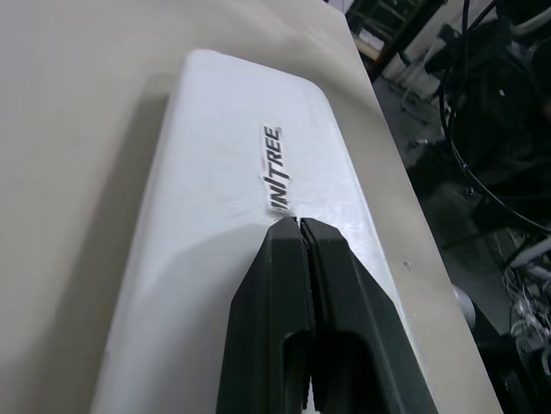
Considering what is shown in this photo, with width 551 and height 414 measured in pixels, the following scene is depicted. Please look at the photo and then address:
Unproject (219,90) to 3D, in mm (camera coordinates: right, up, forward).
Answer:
(-25, 54, 155)

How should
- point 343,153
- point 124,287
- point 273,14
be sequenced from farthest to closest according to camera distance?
point 273,14 > point 343,153 > point 124,287

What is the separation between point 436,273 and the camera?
0.209 metres

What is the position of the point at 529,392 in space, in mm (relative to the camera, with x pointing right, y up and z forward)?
(246, -177, 323)

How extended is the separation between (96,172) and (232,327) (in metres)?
0.107

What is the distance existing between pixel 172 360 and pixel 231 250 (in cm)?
3.4

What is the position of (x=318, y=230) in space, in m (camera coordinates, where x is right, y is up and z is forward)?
(0.011, -0.005, 0.082)

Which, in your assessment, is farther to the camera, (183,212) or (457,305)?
(457,305)

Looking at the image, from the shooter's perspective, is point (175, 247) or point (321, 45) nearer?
point (175, 247)

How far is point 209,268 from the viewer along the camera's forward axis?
0.095 meters

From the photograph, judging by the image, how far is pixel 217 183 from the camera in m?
0.115

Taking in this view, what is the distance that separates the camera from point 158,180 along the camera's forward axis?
112 mm

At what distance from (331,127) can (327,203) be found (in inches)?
2.39

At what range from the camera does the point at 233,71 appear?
0.173 meters

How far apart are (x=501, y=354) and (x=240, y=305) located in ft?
1.354

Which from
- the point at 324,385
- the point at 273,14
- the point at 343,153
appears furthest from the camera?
the point at 273,14

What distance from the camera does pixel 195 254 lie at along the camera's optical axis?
0.097 meters

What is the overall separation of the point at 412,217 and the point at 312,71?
17.4 cm

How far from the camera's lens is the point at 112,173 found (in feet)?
0.465

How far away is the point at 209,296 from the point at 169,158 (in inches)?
2.11

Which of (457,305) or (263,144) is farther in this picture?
(457,305)

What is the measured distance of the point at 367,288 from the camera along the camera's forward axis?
0.066 metres

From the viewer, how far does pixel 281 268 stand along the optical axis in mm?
68
